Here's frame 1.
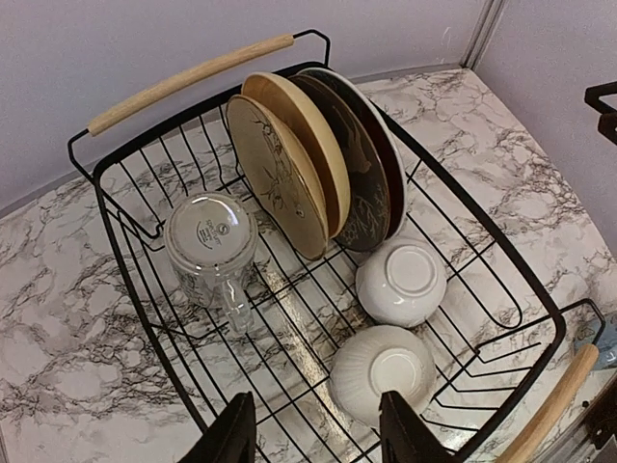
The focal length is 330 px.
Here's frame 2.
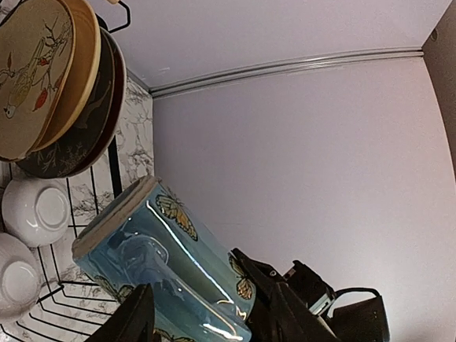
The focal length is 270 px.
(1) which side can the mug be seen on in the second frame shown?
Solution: left
